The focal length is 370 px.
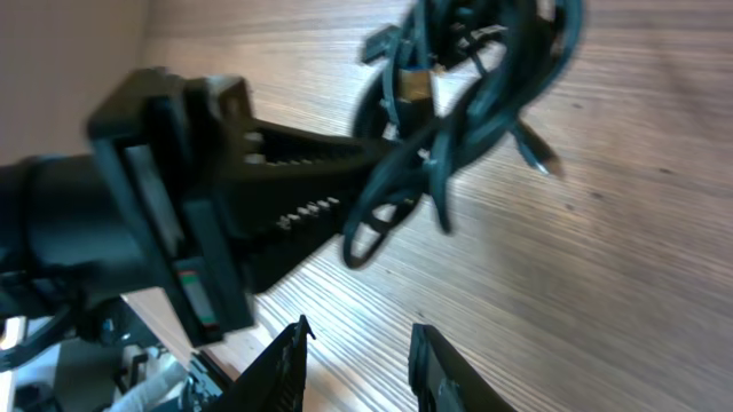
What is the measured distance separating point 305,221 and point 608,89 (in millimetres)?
256

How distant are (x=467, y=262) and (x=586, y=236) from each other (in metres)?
0.10

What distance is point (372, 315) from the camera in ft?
1.27

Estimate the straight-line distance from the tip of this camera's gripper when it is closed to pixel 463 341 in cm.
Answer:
26.7

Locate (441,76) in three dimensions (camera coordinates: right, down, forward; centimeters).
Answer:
(7.4, -12.2, 34.9)

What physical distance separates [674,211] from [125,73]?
867 mm

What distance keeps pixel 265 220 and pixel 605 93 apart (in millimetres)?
272

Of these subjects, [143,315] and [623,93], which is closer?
[623,93]

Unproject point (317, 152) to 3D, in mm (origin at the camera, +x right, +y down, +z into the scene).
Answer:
(-20, -23, 162)

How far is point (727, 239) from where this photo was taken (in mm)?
232

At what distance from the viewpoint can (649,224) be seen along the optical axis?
0.837ft

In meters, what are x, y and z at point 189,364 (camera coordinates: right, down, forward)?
(-0.263, 0.242, 0.559)

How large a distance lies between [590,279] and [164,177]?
289 mm

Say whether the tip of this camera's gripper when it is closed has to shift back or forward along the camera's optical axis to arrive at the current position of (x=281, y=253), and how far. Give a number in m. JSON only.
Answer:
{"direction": "forward", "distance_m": 0.047}

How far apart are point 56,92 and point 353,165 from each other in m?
0.76

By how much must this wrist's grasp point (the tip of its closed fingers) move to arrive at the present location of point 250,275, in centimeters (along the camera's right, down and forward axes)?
(-4.2, -0.9, 4.3)

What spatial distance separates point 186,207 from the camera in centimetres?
11.4

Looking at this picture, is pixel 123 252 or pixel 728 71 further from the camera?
pixel 728 71

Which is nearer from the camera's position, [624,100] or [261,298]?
[624,100]

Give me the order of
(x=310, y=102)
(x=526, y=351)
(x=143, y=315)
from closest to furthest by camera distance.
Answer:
1. (x=526, y=351)
2. (x=310, y=102)
3. (x=143, y=315)

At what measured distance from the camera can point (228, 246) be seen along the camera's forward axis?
126 mm

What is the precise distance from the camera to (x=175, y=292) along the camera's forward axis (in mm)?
130

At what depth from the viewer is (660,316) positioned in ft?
0.82

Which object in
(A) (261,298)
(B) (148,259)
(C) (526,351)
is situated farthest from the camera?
(A) (261,298)

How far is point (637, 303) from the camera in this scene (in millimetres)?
258

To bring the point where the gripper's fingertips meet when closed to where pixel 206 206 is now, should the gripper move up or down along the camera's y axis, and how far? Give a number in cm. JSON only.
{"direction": "up", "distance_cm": 3.4}

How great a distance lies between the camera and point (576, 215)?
28.2 centimetres
